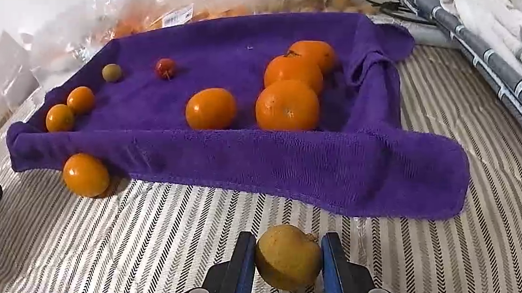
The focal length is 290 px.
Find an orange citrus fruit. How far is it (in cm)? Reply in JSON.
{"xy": [286, 66], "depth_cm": 19.0}
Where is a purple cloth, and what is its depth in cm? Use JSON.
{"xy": [359, 166], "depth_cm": 13.6}
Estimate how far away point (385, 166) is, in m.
0.136
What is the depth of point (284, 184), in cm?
15.5
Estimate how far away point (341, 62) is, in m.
0.240
